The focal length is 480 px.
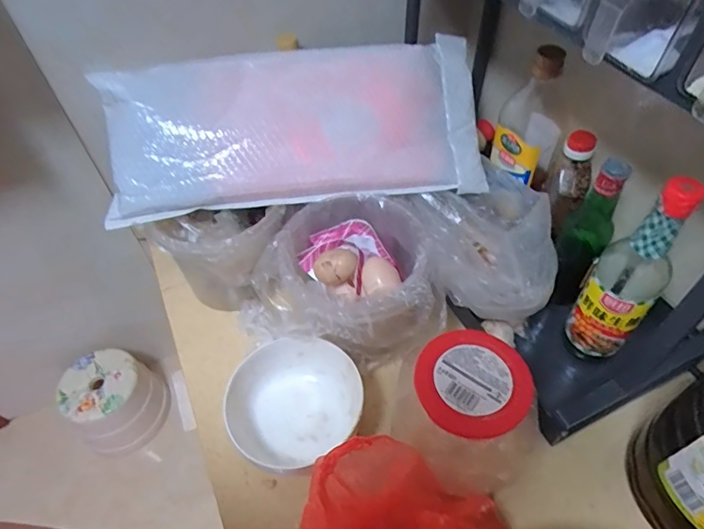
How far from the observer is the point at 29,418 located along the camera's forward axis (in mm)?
1396

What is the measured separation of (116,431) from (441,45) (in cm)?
127.3

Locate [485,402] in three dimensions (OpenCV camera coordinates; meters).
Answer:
(0.116, 0.120, 0.415)

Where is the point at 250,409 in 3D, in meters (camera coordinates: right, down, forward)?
(-0.118, 0.169, 0.557)

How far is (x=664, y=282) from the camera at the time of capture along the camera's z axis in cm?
52.7

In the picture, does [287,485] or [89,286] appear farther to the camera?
[89,286]

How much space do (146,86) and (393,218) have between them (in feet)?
1.085

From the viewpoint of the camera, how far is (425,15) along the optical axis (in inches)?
25.39

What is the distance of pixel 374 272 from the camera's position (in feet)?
1.769

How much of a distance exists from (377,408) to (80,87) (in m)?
0.526

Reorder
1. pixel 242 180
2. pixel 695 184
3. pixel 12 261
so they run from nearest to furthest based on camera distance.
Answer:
pixel 695 184
pixel 242 180
pixel 12 261

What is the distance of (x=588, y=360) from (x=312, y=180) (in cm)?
40.5

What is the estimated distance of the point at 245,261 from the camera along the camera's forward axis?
57.2 centimetres

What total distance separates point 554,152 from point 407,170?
0.203m

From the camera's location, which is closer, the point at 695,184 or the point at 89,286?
the point at 695,184

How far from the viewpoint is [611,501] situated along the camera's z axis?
498 millimetres

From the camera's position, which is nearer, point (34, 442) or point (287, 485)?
point (287, 485)

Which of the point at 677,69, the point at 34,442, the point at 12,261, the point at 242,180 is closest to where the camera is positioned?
the point at 677,69

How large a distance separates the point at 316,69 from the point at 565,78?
0.297 meters

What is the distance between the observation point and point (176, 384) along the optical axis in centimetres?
151.6

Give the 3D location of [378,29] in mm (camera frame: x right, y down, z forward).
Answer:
(43, -388, 788)

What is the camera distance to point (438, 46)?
0.612 meters

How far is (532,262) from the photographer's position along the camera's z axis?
0.486 meters
